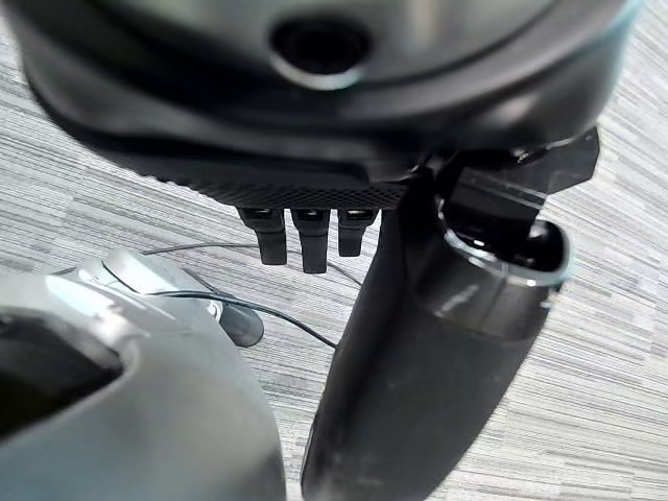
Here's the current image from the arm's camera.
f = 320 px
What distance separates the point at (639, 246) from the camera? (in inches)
34.0 in.
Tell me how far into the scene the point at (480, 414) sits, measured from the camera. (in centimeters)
7.8 cm.
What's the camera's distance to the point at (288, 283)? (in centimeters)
57.6 cm.
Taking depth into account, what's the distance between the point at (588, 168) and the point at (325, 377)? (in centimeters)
58.5 cm.
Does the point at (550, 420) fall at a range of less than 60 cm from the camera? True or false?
False.
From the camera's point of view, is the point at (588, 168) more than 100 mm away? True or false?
False.
